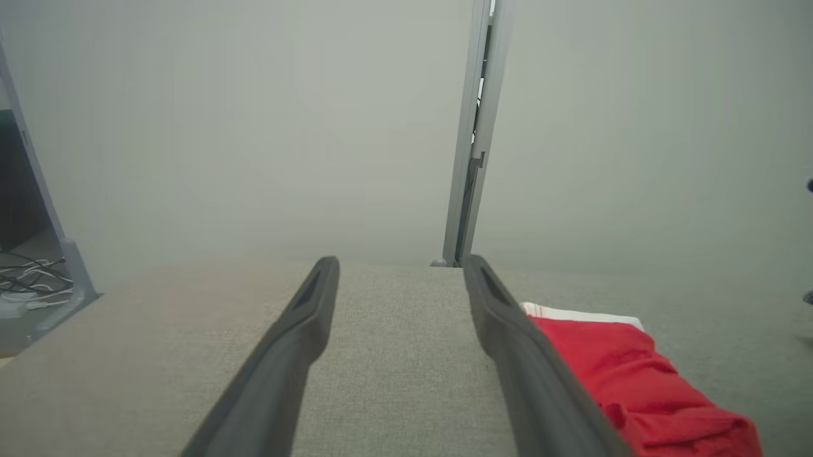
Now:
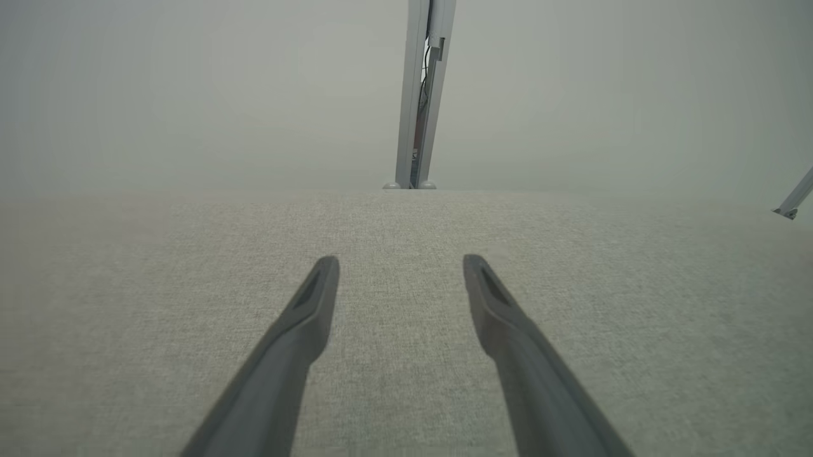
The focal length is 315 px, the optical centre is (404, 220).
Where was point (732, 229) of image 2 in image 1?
[732, 309]
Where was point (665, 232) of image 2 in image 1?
[666, 310]
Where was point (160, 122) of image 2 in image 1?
[268, 209]
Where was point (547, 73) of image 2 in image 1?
[570, 173]
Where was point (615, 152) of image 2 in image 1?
[640, 236]
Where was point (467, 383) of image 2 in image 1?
[500, 401]
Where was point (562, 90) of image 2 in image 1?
[584, 185]
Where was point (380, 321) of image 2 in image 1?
[443, 360]
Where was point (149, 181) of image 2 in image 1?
[251, 252]
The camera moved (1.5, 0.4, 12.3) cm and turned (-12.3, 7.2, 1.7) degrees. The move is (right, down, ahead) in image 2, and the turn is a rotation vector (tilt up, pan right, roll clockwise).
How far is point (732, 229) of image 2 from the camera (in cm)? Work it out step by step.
Match in image 1: (732, 309)
Lens distortion: too large to triangulate
Estimated depth ≈ 33.4 cm
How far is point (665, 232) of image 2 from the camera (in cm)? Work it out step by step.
Match in image 1: (666, 310)
Lens distortion: too large to triangulate
Estimated depth ≈ 30.7 cm
